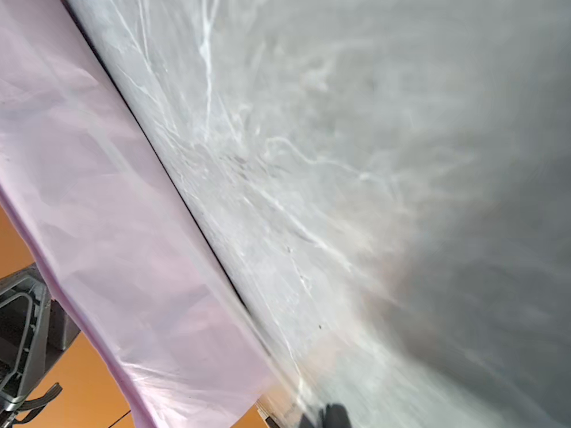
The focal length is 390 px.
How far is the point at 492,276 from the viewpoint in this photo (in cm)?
5.4

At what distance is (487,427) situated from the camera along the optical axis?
0.252 feet

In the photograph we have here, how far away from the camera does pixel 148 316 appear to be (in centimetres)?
23.4

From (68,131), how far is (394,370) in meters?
0.21

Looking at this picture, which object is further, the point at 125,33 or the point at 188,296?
the point at 188,296

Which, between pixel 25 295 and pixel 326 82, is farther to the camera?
pixel 25 295

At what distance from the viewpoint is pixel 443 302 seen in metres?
0.07

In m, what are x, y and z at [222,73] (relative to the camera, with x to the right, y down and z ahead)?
(-0.015, -0.033, 0.099)

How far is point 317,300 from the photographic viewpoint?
127mm

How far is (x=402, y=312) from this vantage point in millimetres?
82

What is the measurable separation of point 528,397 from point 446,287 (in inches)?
0.82

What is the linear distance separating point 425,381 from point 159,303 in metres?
0.18

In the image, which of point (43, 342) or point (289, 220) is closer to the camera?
point (289, 220)

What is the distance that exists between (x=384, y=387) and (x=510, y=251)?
81mm

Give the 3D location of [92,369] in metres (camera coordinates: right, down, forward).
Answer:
(-0.384, 0.294, 0.837)

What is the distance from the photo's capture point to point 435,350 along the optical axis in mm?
78

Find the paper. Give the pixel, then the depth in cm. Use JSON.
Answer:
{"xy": [95, 204], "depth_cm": 22.8}

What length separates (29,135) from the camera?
0.22m
